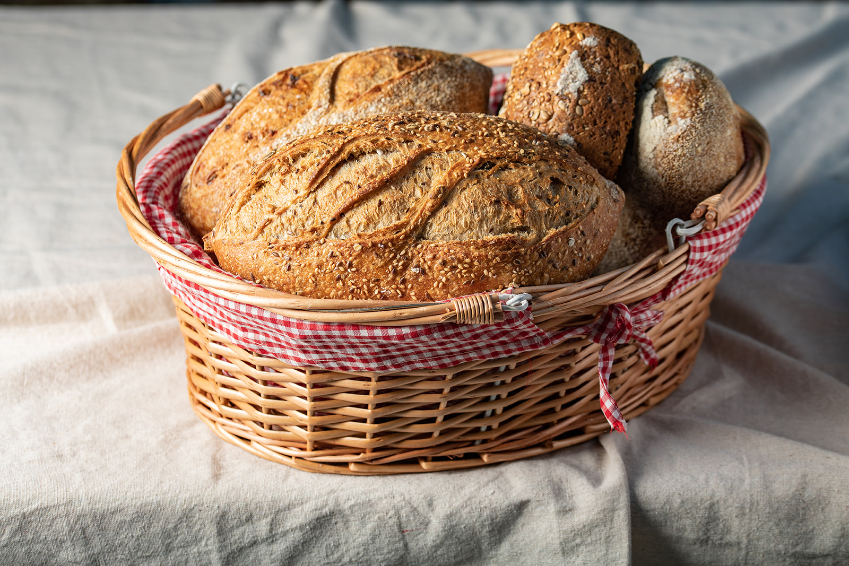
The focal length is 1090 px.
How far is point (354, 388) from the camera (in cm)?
69.1
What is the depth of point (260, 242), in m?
0.700
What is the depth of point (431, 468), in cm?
73.1
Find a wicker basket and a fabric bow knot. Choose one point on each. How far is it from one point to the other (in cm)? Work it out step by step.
Wicker basket: pixel (433, 396), depth ≈ 69.8 cm
Fabric bow knot: pixel (615, 334), depth ≈ 70.1 cm
Offset in the image plane ≈ 12.4 cm
Depth offset = 70.1 − 69.8 = 0.3 cm
Distance = √(offset in the image plane² + depth offset²) = √(12.4² + 0.3²) = 12.4 cm
